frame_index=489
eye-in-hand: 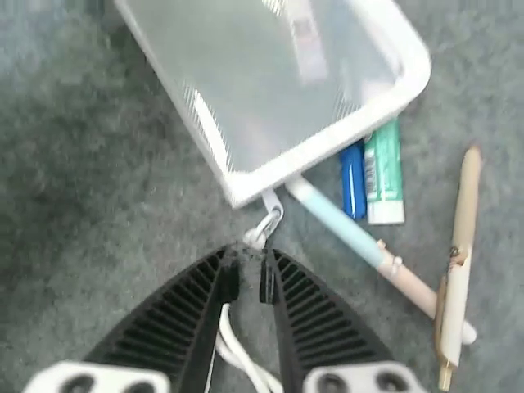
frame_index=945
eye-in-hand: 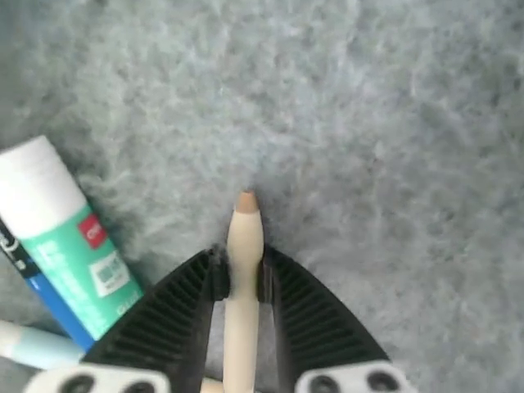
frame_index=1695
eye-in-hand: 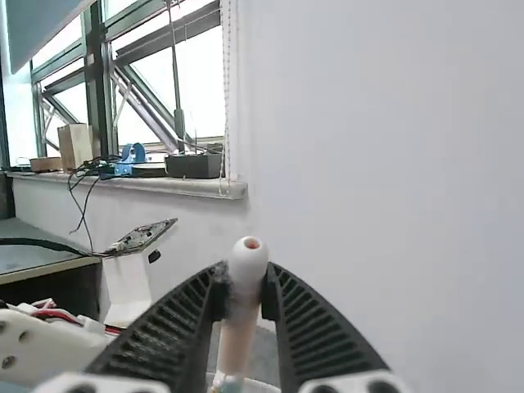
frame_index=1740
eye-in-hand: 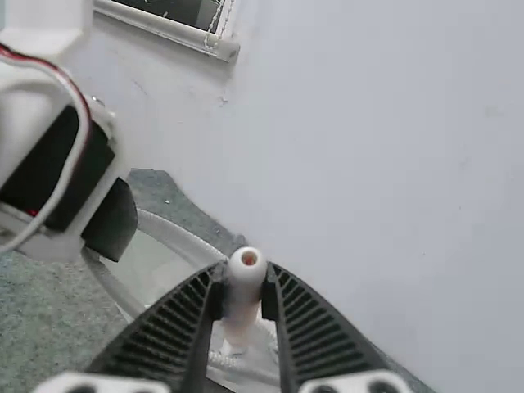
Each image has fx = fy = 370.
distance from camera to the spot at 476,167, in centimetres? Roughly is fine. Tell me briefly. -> That's 37 cm.
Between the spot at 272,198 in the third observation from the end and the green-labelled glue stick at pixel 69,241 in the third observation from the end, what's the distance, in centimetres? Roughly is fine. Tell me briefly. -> Straight line: 6 cm.
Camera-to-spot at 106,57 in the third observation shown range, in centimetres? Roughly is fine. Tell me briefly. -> It's 125 cm away.
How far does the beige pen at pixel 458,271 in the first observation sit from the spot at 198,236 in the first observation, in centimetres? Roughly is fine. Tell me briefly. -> About 14 cm.
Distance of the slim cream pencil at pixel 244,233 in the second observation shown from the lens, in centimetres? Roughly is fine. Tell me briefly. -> About 11 cm from the camera.
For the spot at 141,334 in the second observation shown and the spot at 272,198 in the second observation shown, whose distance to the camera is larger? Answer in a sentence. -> I'd go with the spot at 272,198 in the second observation shown.
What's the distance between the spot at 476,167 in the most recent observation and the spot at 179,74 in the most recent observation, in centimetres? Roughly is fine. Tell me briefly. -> Estimated: 48 cm.
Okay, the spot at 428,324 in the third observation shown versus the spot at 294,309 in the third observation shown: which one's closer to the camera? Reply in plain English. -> The spot at 294,309 in the third observation shown, I think.
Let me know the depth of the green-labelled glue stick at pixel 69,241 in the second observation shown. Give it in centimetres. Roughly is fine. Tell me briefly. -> I'd estimate 10 cm.
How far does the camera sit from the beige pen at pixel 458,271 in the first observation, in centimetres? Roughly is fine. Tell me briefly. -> Depth: 20 cm.
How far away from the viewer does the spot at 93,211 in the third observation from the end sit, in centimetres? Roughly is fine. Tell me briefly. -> 11 cm from the camera.
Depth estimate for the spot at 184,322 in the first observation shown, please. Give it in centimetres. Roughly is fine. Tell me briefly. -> Close to 10 cm.
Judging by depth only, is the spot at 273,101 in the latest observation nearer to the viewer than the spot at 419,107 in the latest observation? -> no
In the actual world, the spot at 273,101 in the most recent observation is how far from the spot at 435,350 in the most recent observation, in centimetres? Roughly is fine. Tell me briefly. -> About 38 cm, straight-line.
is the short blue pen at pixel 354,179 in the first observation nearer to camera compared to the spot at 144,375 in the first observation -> no
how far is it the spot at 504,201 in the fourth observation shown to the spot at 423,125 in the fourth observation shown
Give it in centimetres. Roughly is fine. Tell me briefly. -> I get 11 cm.
